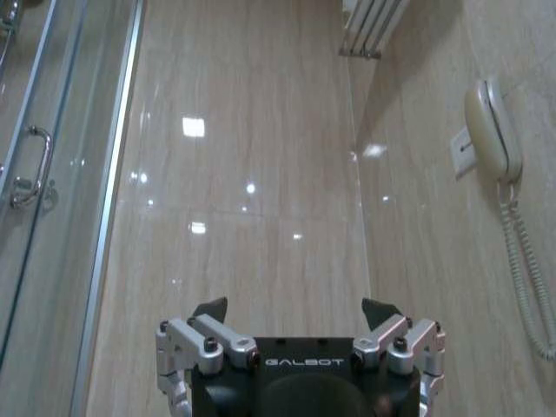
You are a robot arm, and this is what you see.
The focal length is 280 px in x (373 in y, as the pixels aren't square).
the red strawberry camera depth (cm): no red strawberry in this image
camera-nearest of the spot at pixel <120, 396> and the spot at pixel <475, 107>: spot at pixel <475, 107>
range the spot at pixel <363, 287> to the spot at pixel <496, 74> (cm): 78.2
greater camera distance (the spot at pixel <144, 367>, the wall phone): spot at pixel <144, 367>
